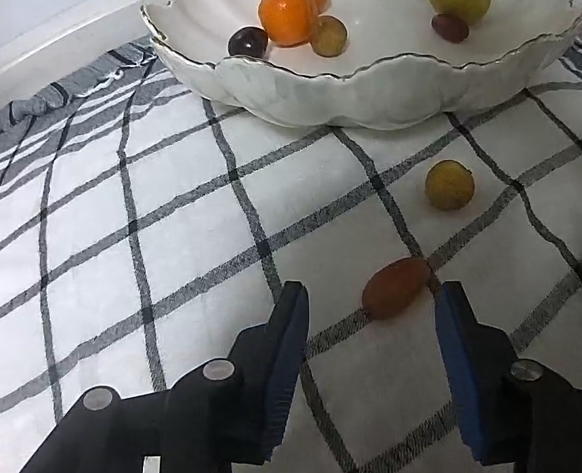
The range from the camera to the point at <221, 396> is 3.0 inches.
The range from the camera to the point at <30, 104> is 12.0 inches.
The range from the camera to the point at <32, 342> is 7.0 inches.
